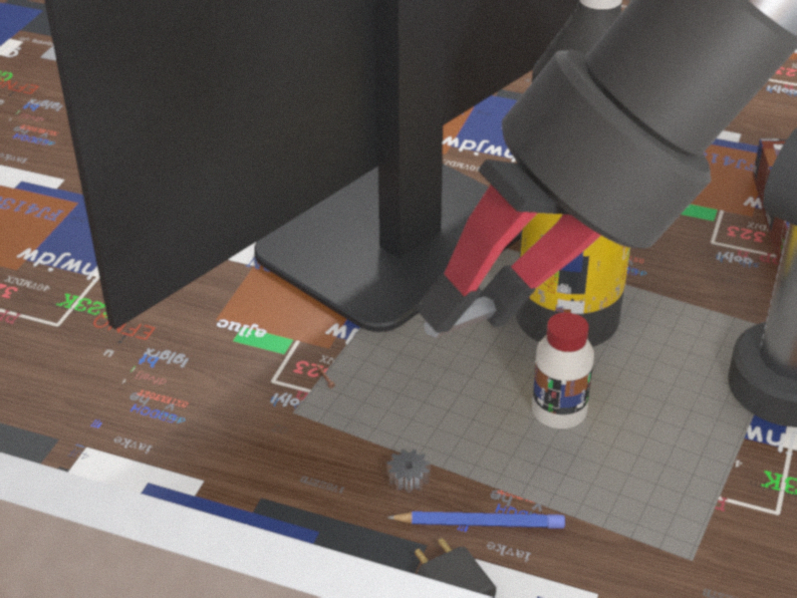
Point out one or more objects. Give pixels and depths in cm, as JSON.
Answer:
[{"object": "bottle", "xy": [563, 372], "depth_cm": 98.3}, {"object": "monitor", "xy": [283, 136], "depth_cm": 101.3}]

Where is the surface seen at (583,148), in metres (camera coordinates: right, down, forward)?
(0.069, -0.056, 0.493)

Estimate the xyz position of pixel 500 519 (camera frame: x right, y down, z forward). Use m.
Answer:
(0.073, 0.157, 0.943)

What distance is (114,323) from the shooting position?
0.964 m

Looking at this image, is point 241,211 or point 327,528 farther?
point 241,211

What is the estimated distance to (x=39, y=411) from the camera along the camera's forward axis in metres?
1.040

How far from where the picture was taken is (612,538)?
3.085ft

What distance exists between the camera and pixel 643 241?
20.33 inches

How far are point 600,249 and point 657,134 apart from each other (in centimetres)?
53.0

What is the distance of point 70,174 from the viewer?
50.46 inches

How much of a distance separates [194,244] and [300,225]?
0.221 metres

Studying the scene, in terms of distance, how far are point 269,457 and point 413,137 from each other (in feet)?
0.962

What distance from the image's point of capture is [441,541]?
925 millimetres

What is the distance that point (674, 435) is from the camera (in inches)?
40.00

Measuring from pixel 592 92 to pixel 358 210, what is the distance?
28.85 inches

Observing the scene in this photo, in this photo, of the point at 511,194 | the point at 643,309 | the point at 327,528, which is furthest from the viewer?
the point at 643,309

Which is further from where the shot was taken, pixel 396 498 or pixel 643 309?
pixel 643 309

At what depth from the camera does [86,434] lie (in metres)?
1.021
